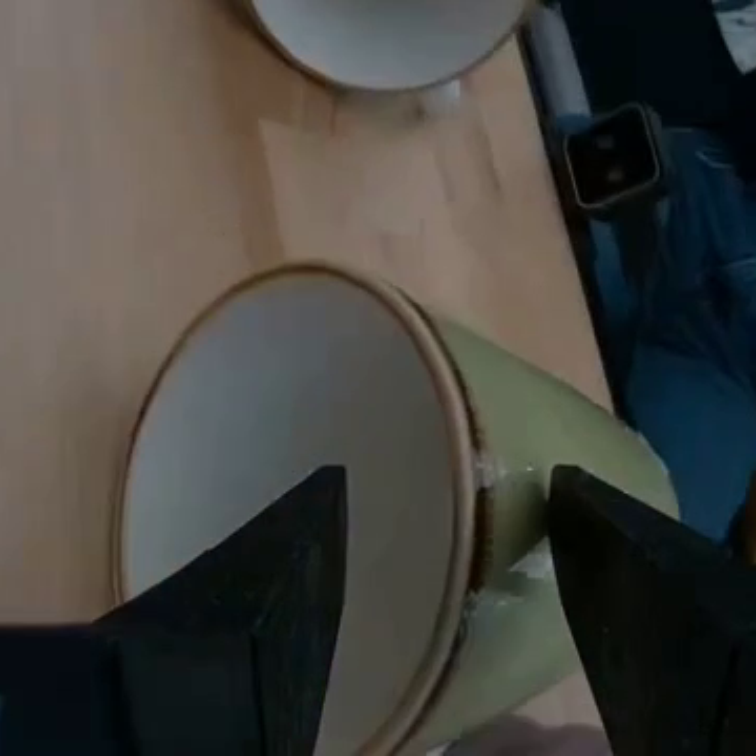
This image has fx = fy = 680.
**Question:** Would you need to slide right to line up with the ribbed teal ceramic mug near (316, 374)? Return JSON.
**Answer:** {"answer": false}

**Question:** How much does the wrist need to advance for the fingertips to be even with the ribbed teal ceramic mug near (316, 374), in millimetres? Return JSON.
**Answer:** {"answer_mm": 20}

